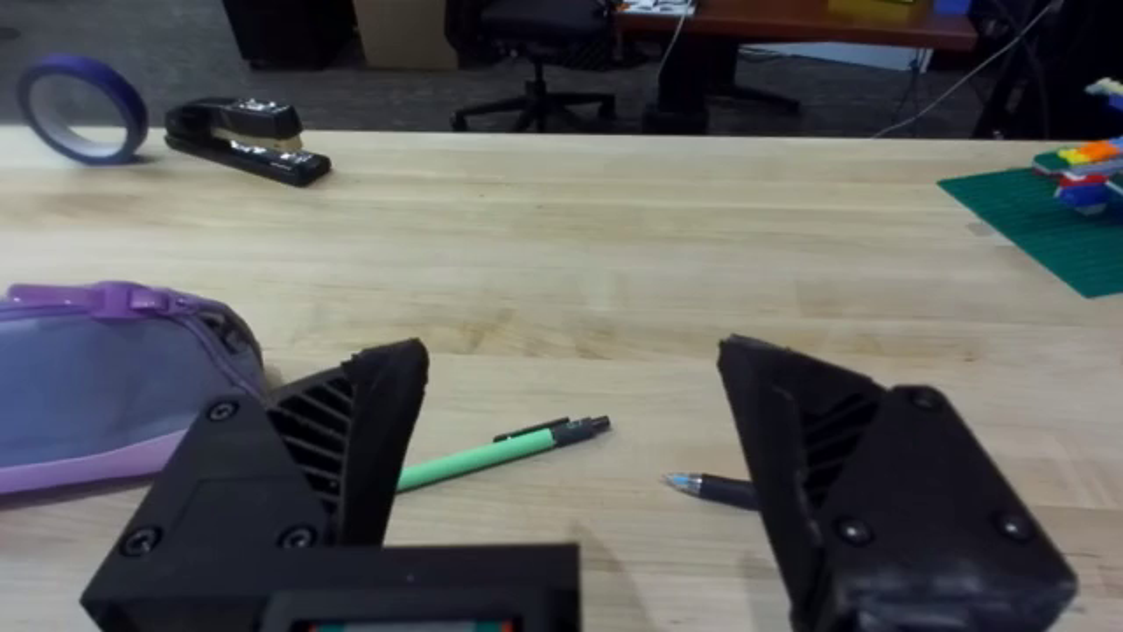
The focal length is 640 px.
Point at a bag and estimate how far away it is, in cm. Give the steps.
Pixel: (106, 378)
Endpoints: (127, 284), (134, 477)
Span in the image = √((134 - 127)² + (477 - 284)²) = 193 px
Physical span ≈ 10.0 cm
Distance = focal length · physical span / span in the image = 640 · 10.0 / 193 = 33.2 cm
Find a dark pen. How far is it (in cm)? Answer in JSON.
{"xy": [711, 487], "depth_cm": 32.2}
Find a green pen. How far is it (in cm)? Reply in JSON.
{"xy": [500, 448], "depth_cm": 34.0}
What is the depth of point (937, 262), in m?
0.472
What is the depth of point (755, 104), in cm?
287.2
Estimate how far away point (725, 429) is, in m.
0.357
